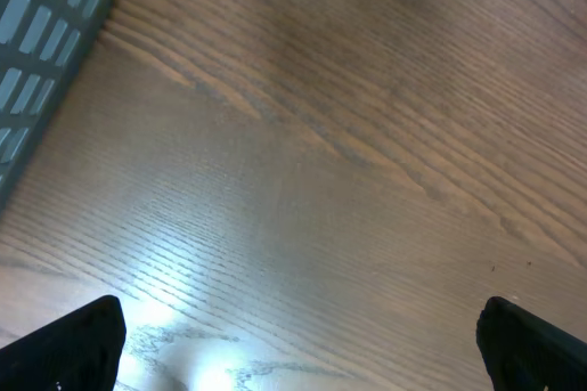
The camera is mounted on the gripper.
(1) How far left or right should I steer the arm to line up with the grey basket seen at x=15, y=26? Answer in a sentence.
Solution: Measured left/right from the fingertips, the grey basket sits 5.5 in to the left.
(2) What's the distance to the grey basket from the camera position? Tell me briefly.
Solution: The depth at the grey basket is 7.1 in.
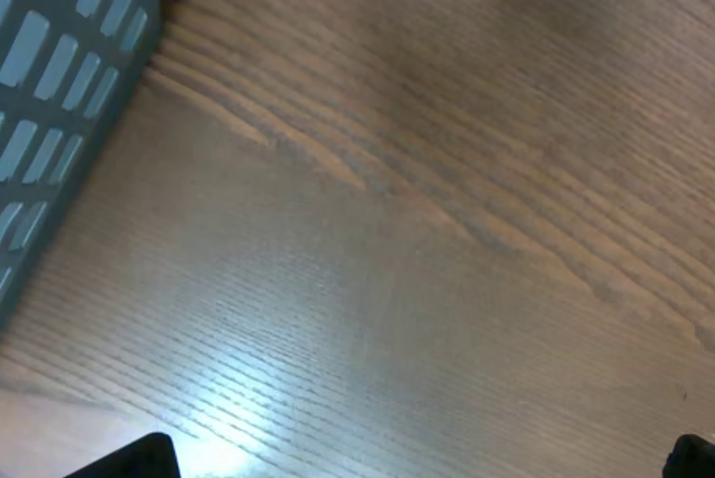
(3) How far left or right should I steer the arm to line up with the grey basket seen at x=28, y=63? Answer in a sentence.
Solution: Measured left/right from the fingertips, the grey basket sits 5.5 in to the left.
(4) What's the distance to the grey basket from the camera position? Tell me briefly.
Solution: The depth at the grey basket is 7.1 in.
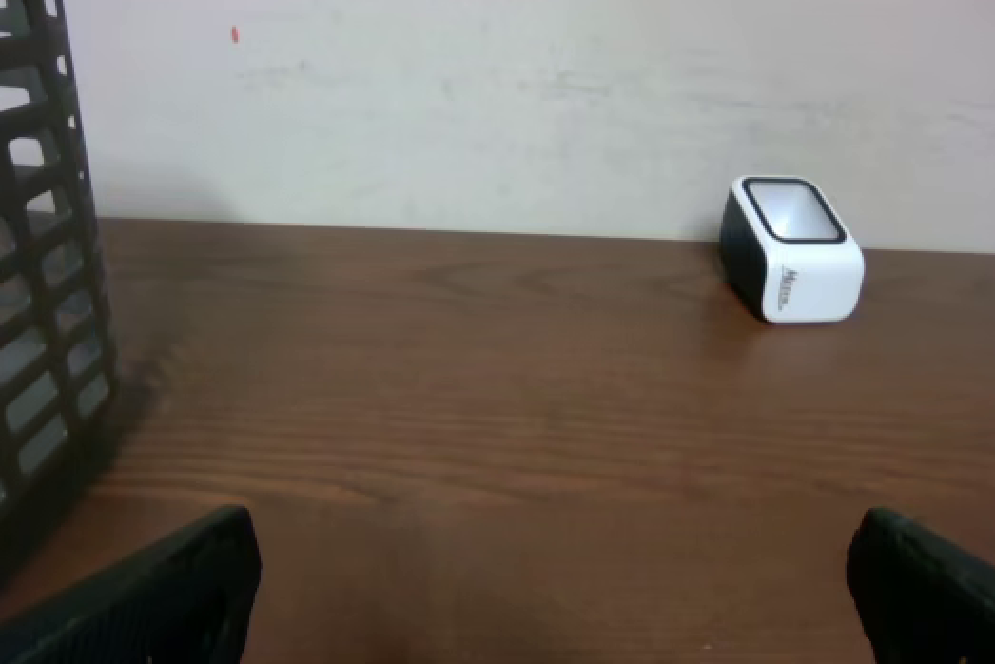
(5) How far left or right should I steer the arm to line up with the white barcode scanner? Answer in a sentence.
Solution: Measured left/right from the fingertips, the white barcode scanner sits 7.2 in to the right.
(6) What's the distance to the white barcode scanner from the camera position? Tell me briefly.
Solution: The depth at the white barcode scanner is 18.7 in.
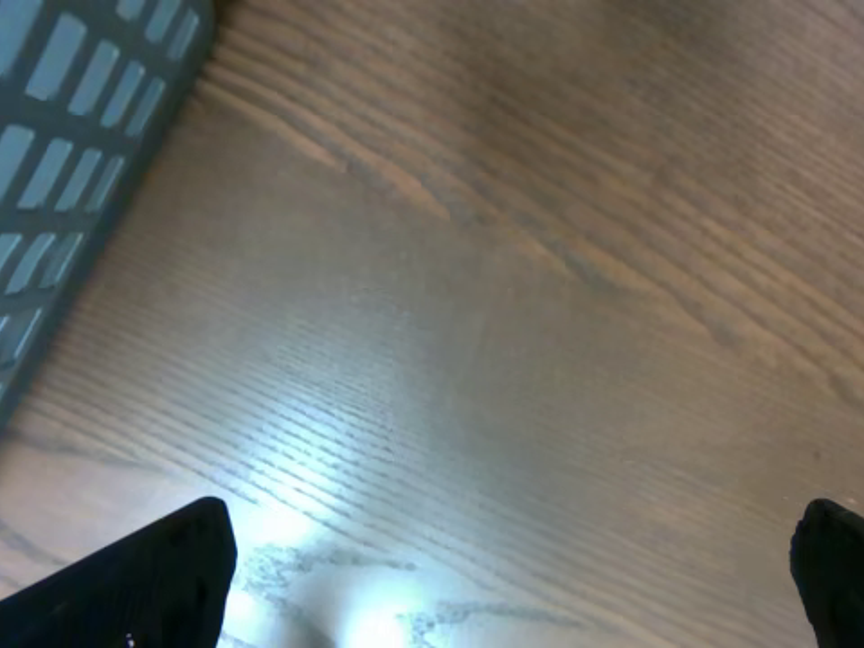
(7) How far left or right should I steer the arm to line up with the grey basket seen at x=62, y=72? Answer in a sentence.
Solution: Measured left/right from the fingertips, the grey basket sits 5.5 in to the left.
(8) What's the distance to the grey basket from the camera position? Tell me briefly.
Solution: The depth at the grey basket is 7.1 in.
